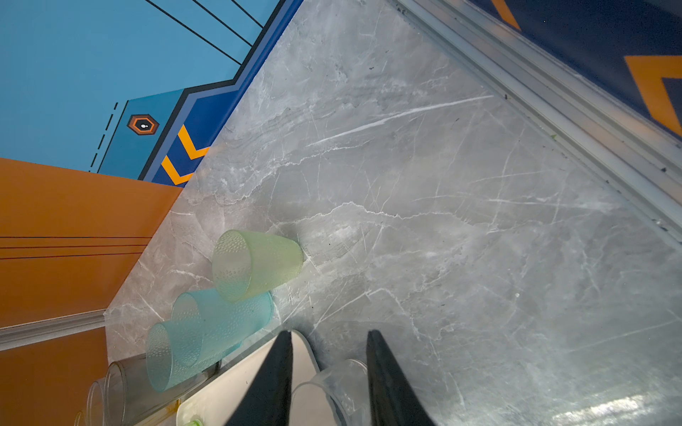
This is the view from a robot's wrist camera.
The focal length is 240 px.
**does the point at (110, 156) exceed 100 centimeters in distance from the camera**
No

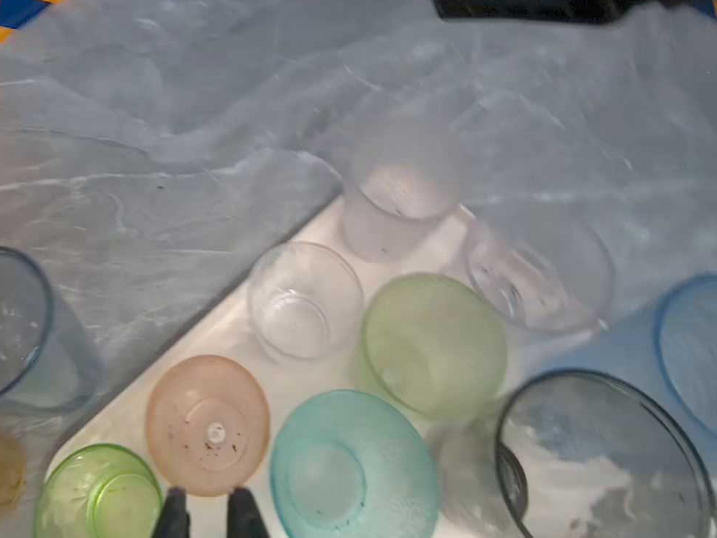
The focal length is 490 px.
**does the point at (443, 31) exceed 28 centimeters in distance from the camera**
Yes

